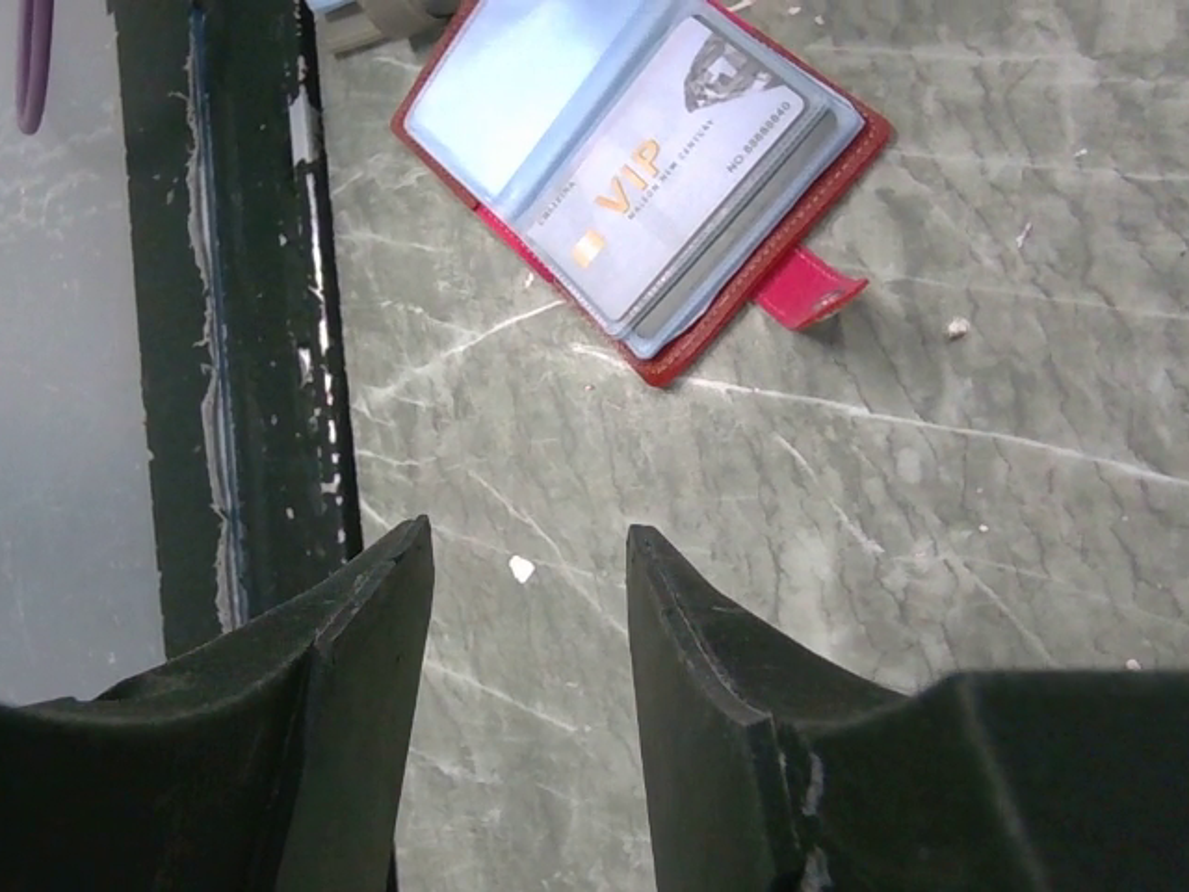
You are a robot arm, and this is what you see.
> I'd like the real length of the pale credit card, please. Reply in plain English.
Around 0.088 metres long.
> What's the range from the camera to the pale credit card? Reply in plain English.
It's roughly 0.248 metres from the lens.
